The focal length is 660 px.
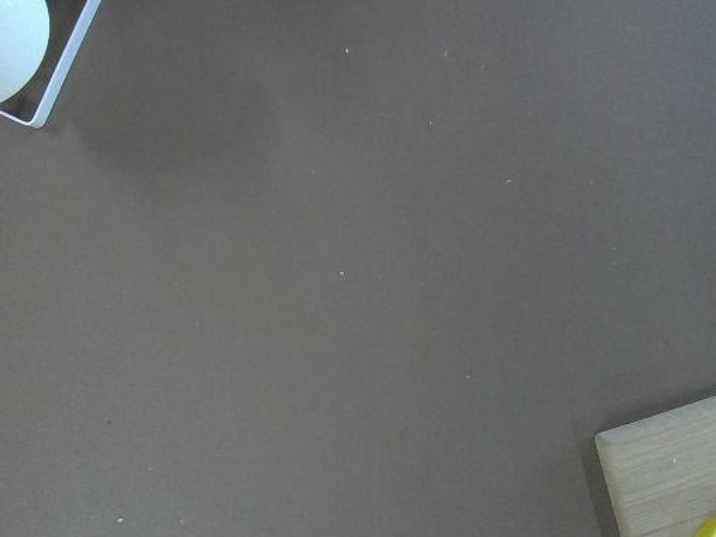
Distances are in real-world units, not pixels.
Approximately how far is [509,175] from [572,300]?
0.09 m

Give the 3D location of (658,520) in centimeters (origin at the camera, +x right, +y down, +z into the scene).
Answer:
(18.6, 15.6, 41.3)

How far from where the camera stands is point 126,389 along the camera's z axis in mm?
401

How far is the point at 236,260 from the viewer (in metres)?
0.40

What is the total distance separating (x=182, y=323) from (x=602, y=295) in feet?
0.86

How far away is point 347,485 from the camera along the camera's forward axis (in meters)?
0.41

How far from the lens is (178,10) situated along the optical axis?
385 mm

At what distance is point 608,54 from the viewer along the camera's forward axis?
15.93 inches

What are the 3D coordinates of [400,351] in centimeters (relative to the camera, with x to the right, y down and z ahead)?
(2.7, 5.2, 41.1)

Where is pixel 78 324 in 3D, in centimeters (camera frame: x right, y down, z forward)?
(-17.0, 3.4, 39.6)

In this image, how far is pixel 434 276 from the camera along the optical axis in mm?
408

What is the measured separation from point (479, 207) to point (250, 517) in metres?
0.24

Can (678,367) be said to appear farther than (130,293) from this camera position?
Yes

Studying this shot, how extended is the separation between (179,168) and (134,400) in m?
0.14

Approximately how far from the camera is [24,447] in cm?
39.9

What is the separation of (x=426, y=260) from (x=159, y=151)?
0.17 meters

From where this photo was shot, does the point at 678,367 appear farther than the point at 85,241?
Yes

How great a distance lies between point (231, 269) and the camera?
1.311 feet

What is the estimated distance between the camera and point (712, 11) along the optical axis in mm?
407

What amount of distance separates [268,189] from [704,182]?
27.2 cm
